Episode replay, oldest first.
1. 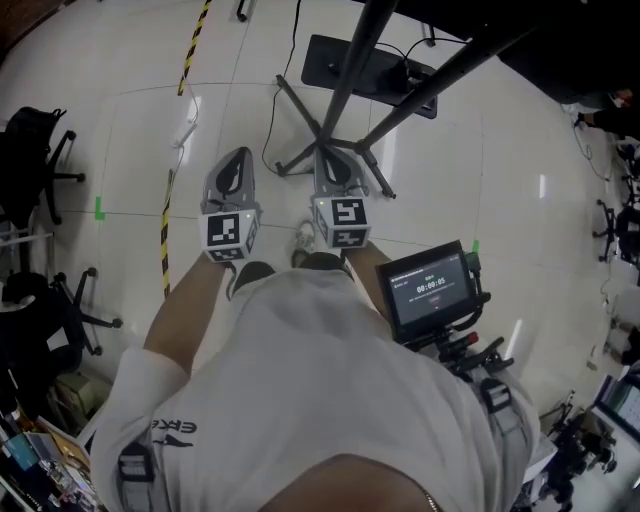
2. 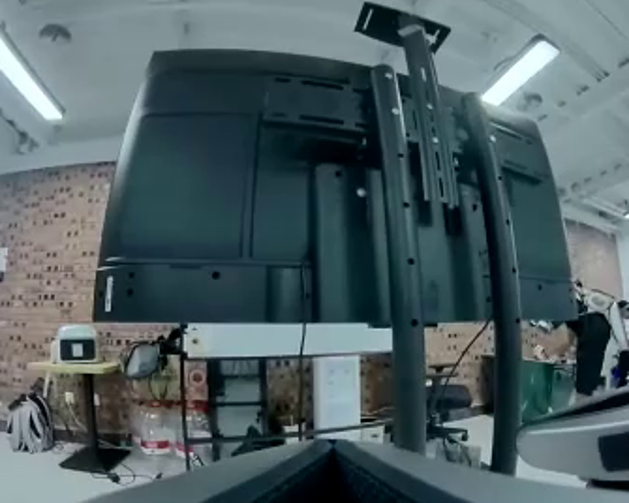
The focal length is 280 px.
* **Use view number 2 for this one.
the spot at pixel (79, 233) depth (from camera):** 6.8 feet
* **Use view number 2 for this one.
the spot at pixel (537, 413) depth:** 6.0 feet
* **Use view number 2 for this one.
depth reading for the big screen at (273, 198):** 1.8 feet
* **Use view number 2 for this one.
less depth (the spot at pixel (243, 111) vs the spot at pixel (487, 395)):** the spot at pixel (243, 111)
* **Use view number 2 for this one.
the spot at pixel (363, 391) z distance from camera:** 7.1 feet
